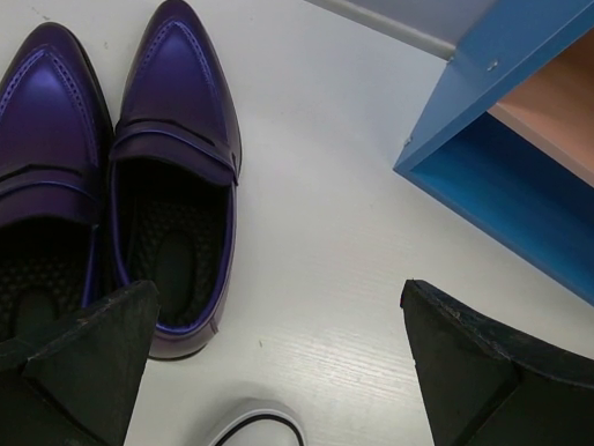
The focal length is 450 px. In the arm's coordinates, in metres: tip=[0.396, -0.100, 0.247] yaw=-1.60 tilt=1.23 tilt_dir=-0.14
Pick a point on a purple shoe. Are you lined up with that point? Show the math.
Purple shoe: pixel (176, 153)
Where the gripper would land if lowered vertically: (206, 349)
Gap right in the picture ≈ -0.036 m
Gap up in the picture ≈ 0.119 m
Picture right, in the arm's axes = (cos(yaw), sin(yaw)) = (cos(-1.60), sin(-1.60)) = (-0.029, -1.000)
Picture up, in the arm's axes = (-sin(yaw), cos(yaw)) = (1.000, -0.029)
Move = gap right · picture right + gap up · picture up = -0.036 · (-0.029, -1.000) + 0.119 · (1.000, -0.029) = (0.120, 0.033) m
New position = tip + move = (0.396, -0.100) + (0.120, 0.033) = (0.516, -0.067) m
Distance to move = √(0.120² + 0.033²) = 0.124 m
Lined up (within 0.02 m)? 0.124 ≥ 0.02, so no
